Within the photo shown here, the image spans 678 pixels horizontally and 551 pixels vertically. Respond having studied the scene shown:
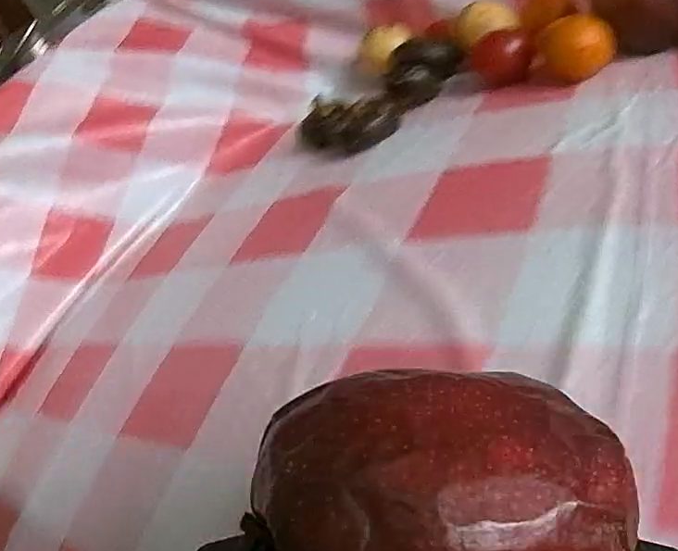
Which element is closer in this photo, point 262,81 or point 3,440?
point 3,440

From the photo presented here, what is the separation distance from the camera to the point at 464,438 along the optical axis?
0.078 m

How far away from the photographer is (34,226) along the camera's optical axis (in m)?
0.393

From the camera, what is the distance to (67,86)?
415 millimetres

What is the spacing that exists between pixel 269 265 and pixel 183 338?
57 mm

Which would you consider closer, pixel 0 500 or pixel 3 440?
pixel 0 500

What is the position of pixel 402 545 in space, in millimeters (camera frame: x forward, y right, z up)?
(69, 8, -36)

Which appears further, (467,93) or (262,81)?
(262,81)

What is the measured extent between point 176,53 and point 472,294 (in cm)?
37.5

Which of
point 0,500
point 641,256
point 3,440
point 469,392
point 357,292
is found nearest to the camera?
point 469,392

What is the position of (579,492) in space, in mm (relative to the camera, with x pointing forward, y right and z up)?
(73, 34, -31)

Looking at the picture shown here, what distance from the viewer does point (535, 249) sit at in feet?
0.657

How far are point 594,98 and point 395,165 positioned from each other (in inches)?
4.40

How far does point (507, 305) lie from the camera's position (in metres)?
0.187

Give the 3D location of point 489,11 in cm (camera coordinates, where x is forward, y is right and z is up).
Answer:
(33.5, 8.9, 17.4)

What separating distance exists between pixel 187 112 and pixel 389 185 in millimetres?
226

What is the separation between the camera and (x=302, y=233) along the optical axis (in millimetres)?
298

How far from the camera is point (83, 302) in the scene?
1.316 ft

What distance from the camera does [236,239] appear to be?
334 millimetres

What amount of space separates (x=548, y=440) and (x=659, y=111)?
0.220 metres

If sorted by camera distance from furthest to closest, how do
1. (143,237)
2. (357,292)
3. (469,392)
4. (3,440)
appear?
(143,237) → (3,440) → (357,292) → (469,392)

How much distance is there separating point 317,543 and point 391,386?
0.028 metres

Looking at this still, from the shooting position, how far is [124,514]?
0.208 meters
